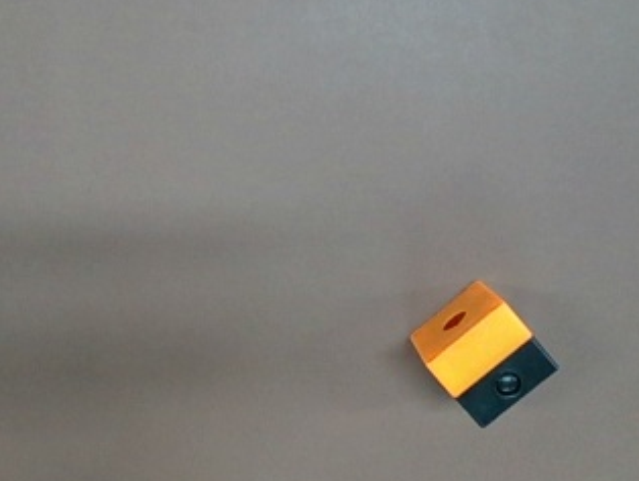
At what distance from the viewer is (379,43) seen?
594 millimetres

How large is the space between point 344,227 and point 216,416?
0.613ft

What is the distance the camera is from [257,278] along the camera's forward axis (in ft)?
2.035

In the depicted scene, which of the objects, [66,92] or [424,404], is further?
[424,404]

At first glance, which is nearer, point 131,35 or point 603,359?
point 131,35

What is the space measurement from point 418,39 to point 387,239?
0.152 meters

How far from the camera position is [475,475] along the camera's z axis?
2.163 feet

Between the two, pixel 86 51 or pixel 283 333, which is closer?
pixel 86 51

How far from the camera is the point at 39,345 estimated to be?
2.035 feet

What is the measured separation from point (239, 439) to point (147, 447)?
76 mm

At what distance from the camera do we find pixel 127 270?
0.614 metres

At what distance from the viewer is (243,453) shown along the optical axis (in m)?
0.646

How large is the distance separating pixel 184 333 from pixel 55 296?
10.6 centimetres

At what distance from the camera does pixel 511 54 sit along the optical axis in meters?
0.601

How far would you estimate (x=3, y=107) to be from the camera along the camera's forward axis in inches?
23.09

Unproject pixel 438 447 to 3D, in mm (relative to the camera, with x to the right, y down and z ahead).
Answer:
(97, 170, 653)

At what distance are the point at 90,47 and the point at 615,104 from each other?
39.8 cm

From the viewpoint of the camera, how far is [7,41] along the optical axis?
57.8 cm

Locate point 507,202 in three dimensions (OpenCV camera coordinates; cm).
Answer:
(14.4, -2.9, 62.1)

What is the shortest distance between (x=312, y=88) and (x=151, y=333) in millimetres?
230

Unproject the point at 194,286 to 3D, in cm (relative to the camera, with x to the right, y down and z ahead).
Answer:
(-10.0, 3.6, 61.9)
